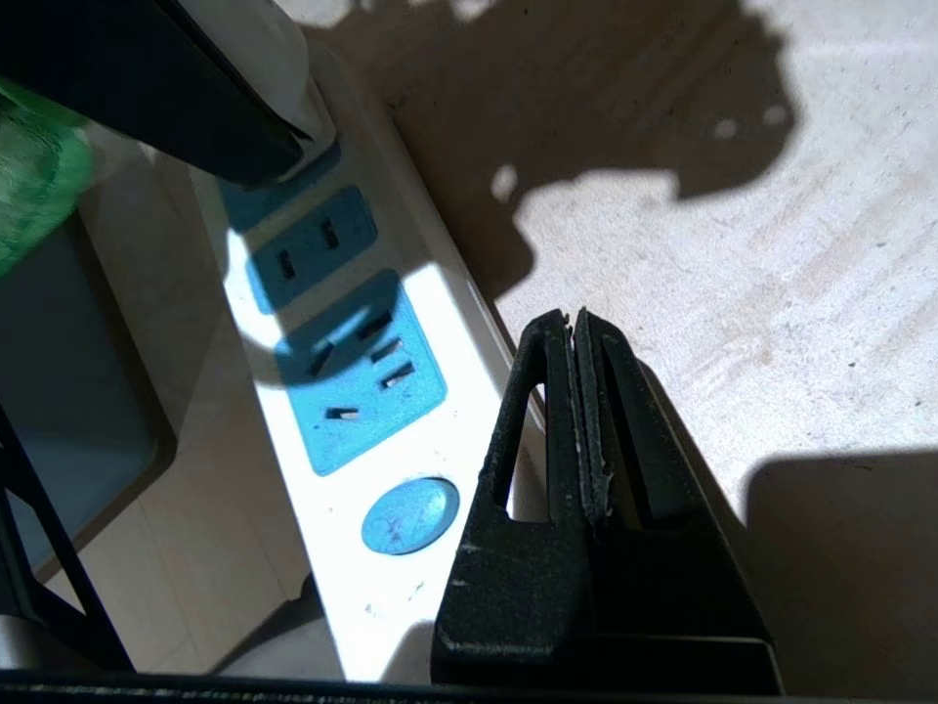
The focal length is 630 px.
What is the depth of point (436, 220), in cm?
15.5
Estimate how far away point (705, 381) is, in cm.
13.7
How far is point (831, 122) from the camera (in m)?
0.137
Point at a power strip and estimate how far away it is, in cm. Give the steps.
Pixel: (379, 360)
Edges: (257, 392), (491, 318)
Size in the image = sqrt((491 - 257)**2 + (392 - 318)**2) = 245 px
Actual size ~ 5.7 cm
Depth = focal length * actual size / size in the image = 630 * 5.7 / 245 = 14.7 cm
